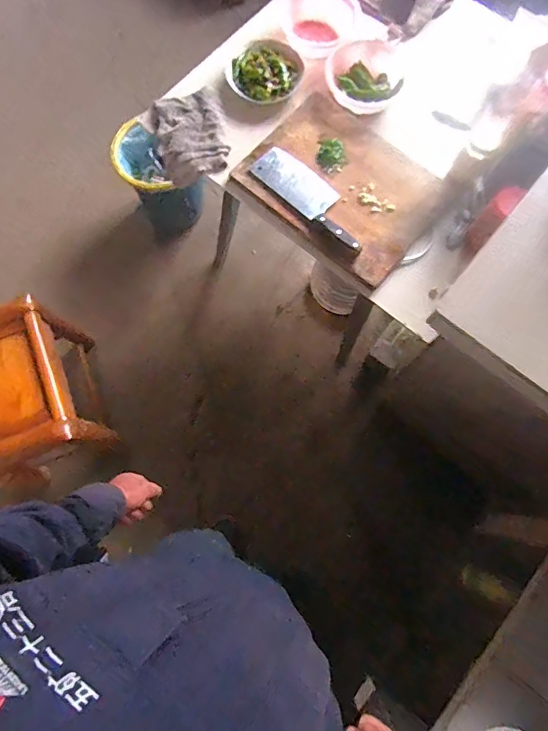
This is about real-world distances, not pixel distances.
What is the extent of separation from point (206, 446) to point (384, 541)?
64.6 cm

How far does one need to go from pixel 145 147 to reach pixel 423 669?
1.742 metres

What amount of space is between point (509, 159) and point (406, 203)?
213 millimetres

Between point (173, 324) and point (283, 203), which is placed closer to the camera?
point (283, 203)

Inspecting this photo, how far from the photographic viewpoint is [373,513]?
134.6cm

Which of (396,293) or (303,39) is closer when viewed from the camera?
(396,293)

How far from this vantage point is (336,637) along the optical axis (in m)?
1.295

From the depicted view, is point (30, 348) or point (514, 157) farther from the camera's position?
point (30, 348)

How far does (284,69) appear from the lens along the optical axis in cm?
101.5

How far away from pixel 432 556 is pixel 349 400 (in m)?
0.520

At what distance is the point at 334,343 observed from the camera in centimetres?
151.7

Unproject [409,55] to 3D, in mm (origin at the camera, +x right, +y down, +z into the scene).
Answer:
(324, -743, 1046)

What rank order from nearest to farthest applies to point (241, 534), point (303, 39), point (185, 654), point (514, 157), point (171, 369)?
point (185, 654)
point (514, 157)
point (303, 39)
point (241, 534)
point (171, 369)

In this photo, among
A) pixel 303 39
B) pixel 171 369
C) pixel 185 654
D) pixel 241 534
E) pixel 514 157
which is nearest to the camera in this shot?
pixel 185 654

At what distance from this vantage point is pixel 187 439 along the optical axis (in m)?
1.522

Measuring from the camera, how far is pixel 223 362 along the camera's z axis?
1.581 metres

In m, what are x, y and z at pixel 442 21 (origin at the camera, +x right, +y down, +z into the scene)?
(0.427, -0.874, 1.107)

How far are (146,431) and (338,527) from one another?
73.6cm

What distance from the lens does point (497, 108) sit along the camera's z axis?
107.0 cm

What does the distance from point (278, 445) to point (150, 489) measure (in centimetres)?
80.4

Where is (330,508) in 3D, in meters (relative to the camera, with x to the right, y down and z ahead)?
(0.183, 0.461, 1.405)

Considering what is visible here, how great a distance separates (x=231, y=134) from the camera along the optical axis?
0.980m

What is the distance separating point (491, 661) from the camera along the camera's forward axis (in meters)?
0.881
